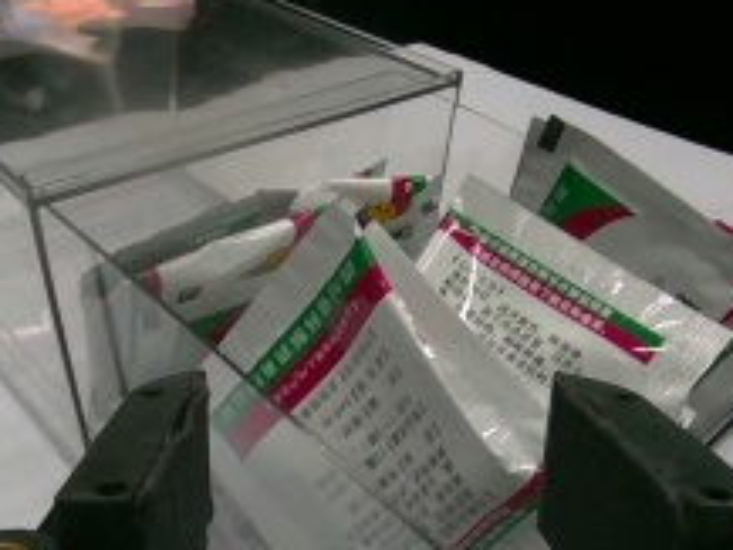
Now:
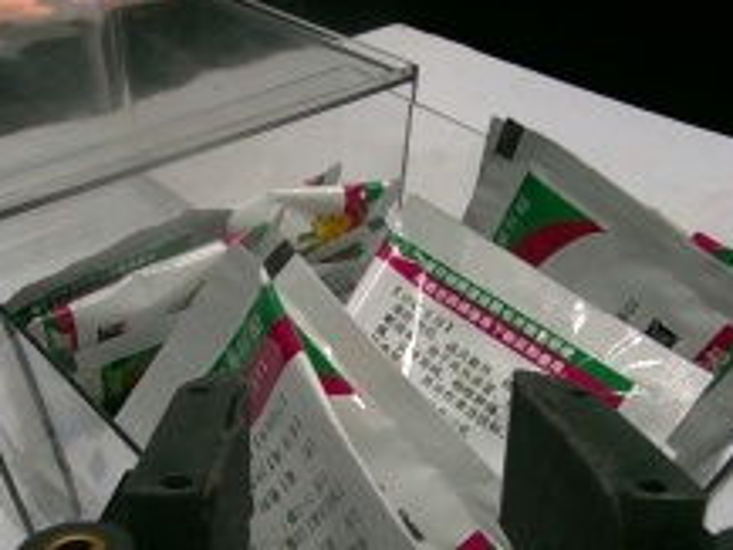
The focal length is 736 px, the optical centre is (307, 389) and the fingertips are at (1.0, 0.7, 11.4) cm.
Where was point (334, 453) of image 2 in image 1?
[419, 376]
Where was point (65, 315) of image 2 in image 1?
[153, 277]
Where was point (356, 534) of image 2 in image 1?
[435, 446]
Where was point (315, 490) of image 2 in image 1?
[397, 412]
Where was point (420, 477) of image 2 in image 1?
[479, 412]
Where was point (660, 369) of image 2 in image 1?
[687, 327]
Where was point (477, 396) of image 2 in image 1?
[526, 350]
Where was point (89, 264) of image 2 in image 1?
[173, 233]
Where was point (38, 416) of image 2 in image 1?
[115, 373]
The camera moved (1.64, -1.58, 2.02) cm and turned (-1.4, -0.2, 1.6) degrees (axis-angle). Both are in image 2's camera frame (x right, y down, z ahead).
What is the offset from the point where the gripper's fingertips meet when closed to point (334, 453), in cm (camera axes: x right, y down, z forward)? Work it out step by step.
Match in image 1: (419, 376)
Lens distortion: small
Corrected for the turn = (419, 376) rotated by (1.4, 0.2, -1.6) degrees = (421, 355)
Shift in y = 355 − 453 = -98 px
Pixels from centre = 355 − 389 = -34 px
Depth = (focal length × move down − pixels from centre × move ahead) / shift = (736 × (-1.58) − (-34) × 2.02) / (-98) = (-1162.88 − (-68.68)) / (-98) = -1094.2 / (-98) = 11.2 cm
Right of the camera = (x − centre x) × depth / focal length = (334 − 307) × 11.2 / 736 = 0.4 cm
Down from the camera = (y − centre y) × depth / focal length = (453 − 389) × 11.2 / 736 = 1.0 cm
From the fingertips = (right, down, depth) − fingertips = (0.4, 1.0, 11.2) − (1.0, 0.7, 11.4) = (-0.6, 0.3, -0.2) cm
Is that point where the fingertips would close? yes
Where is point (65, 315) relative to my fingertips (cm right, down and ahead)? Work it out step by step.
Match in image 1: (153, 277)
Lens distortion: small
Corrected for the turn = (153, 277) rotated by (1.4, 0.2, -1.6) degrees = (152, 263)
Shift in x = 152 − 65 = 87 px
Pixels from centre = 152 − 307 = -155 px
Depth = (focal length × move right − pixels from centre × move ahead) / shift = (736 × 1.64 − (-155) × 2.02) / 87 = (1207.04 − (-313.1)) / 87 = 1520.14 / 87 = 17.5 cm
Right of the camera = (x − centre x) × depth / focal length = (65 − 307) × 17.5 / 736 = -5.8 cm
Down from the camera = (y − centre y) × depth / focal length = (315 − 389) × 17.5 / 736 = -1.8 cm
From the fingertips = (right, down, depth) − fingertips = (-5.8, -1.8, 17.5) − (1.0, 0.7, 11.4) = (-6.8, -2.5, 6.1) cm
Is that point where the fingertips would close? no
